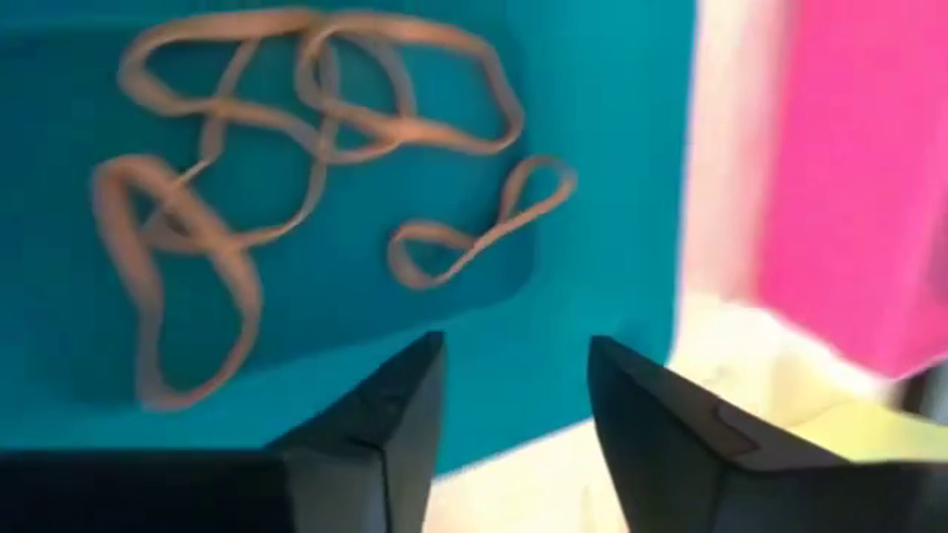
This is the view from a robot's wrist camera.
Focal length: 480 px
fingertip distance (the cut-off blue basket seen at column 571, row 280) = 3.1 inches
